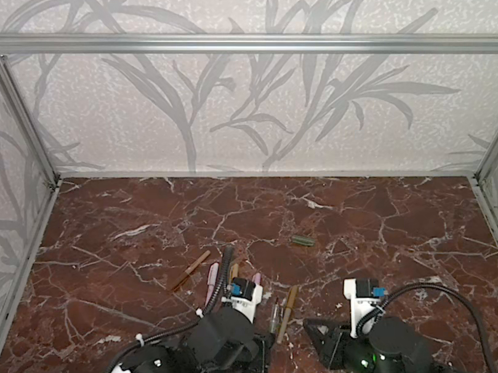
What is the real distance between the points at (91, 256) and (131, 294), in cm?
15.1
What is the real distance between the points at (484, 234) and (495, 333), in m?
0.267
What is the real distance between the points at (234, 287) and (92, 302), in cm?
45.7
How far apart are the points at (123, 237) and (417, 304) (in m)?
0.699
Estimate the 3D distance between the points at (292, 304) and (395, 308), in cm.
22.3
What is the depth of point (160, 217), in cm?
114.6
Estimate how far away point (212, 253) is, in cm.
107.6
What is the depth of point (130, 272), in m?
1.046
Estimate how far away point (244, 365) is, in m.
0.666
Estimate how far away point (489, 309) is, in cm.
98.6
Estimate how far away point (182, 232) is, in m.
1.119
